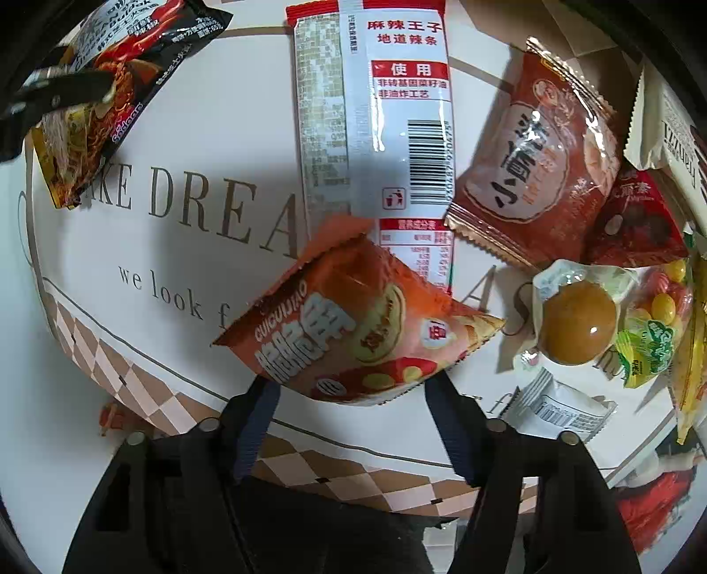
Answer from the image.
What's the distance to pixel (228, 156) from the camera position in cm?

9.3 cm.

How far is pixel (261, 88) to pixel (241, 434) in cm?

12.1 cm.

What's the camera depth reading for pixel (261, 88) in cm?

7.7 cm.

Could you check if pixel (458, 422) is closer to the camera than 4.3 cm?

No.

